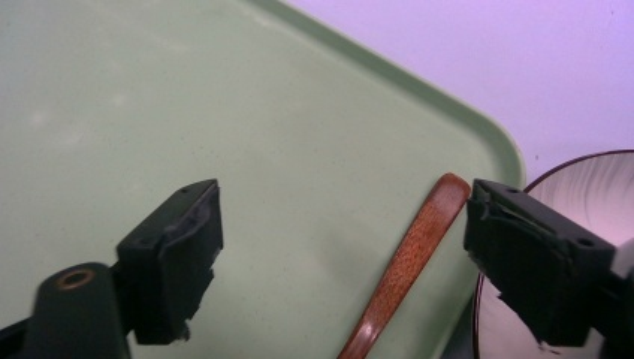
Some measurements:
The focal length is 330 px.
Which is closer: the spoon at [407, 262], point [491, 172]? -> Pretty sure it's the spoon at [407, 262].
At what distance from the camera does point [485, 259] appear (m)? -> Roughly 0.089 meters from the viewpoint.
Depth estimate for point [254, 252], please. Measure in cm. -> Approximately 15.0 centimeters.
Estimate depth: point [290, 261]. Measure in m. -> 0.148 meters, roughly.
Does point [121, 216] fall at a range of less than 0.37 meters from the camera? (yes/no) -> Yes.
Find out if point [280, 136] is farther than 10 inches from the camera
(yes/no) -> No.
